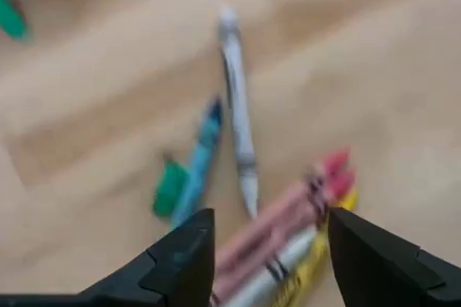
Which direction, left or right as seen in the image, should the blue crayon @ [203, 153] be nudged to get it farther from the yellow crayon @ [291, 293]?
left
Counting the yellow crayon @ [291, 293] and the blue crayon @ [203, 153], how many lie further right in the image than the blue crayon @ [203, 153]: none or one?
one
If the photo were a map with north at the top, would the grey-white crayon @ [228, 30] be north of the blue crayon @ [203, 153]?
yes
